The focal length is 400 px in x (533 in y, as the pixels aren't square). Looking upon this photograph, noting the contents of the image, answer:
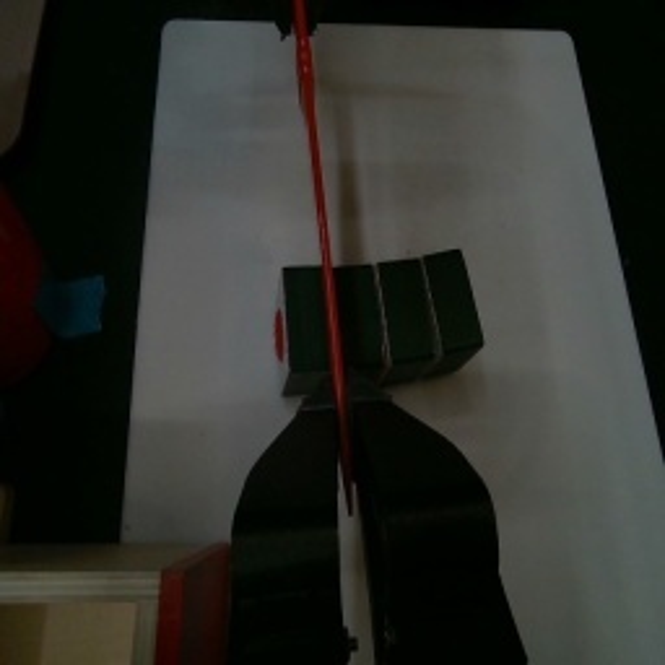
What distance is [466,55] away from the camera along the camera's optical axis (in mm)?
220

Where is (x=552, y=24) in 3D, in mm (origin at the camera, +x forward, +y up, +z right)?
(231, 135, 127)

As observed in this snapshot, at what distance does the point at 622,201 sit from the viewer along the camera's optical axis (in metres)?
0.20

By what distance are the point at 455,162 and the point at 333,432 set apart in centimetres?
14.4

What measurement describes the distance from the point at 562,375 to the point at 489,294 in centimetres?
4.2

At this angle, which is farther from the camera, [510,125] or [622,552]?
[510,125]

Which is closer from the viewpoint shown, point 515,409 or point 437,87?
point 515,409

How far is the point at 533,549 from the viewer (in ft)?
0.53

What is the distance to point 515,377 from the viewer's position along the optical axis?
0.584 feet

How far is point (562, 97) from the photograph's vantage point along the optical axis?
0.711 feet

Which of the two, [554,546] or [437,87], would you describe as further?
[437,87]

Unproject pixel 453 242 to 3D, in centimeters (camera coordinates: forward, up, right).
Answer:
(19.2, 3.3, 5.7)

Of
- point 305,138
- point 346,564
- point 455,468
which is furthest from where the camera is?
point 305,138

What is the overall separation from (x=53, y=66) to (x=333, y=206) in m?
0.16

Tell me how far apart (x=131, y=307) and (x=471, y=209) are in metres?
0.16

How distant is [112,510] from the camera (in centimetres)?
15.6

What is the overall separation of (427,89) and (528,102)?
0.182 feet

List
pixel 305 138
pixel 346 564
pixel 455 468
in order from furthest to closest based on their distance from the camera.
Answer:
pixel 305 138, pixel 346 564, pixel 455 468

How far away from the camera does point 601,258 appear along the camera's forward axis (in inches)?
7.67

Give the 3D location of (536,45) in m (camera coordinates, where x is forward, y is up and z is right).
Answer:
(0.224, 0.122, 0.115)

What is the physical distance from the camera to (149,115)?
201mm

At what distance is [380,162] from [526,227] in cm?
7.6

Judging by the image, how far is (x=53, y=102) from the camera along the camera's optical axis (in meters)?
0.20
